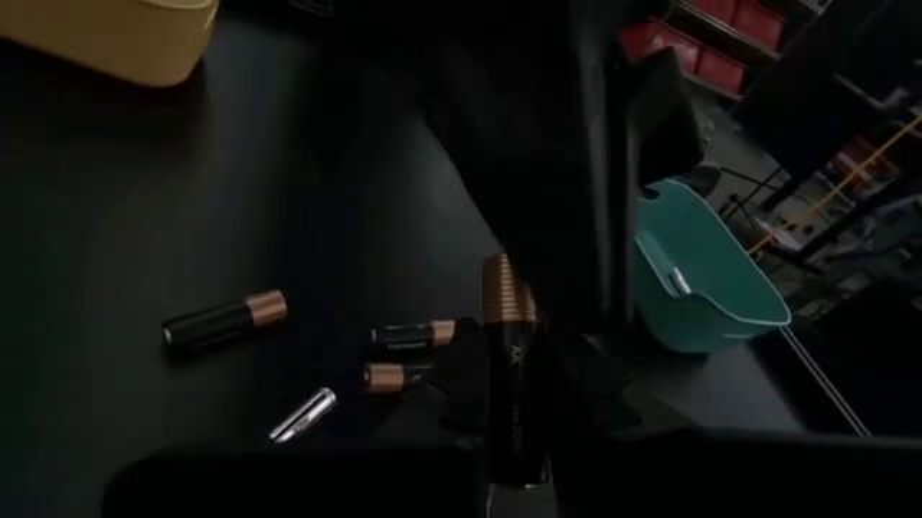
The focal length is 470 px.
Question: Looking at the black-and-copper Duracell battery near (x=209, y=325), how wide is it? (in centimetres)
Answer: 1.5 centimetres

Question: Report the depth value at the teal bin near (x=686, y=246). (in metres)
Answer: 0.432 metres

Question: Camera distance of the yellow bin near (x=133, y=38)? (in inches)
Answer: 10.5 inches

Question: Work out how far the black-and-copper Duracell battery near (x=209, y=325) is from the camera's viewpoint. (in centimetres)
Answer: 20.0 centimetres

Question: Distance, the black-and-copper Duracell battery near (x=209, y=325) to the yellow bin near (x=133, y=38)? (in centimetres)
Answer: 18.8 centimetres

